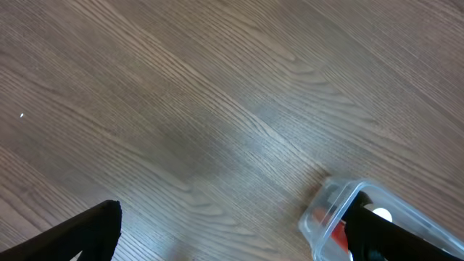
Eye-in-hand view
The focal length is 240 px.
How far do I need to slide sideways to line up with the container at (324, 206)?
1) 15.7 cm left 2) 15.7 cm right
2
How much further along its pointing direction must the tool tip go to reach the level of the container at (324, 206)?
1) 23.5 cm 2) 155.4 cm 3) 82.7 cm 4) 44.0 cm
1
